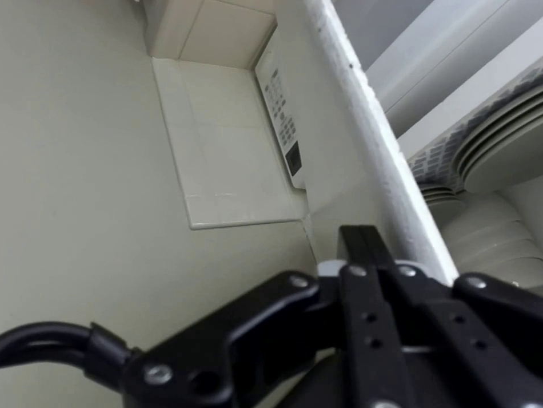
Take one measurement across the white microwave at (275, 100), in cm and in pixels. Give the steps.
Real size ≈ 28.2 cm
Opposite edges: (265, 47), (291, 183)
Apparent size = √((291 − 265)² + (183 − 47)²) = 138 px
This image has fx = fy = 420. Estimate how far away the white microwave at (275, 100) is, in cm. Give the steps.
Distance from the camera = focal length × real size / apparent size = 420 × 28.2 / 138 = 85.8 cm
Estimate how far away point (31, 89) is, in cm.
64.1
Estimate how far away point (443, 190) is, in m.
0.672
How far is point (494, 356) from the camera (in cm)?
8.4
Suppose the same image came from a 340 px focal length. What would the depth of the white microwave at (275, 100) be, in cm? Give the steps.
Distance from the camera = focal length × real size / apparent size = 340 × 28.2 / 138 = 69.5 cm
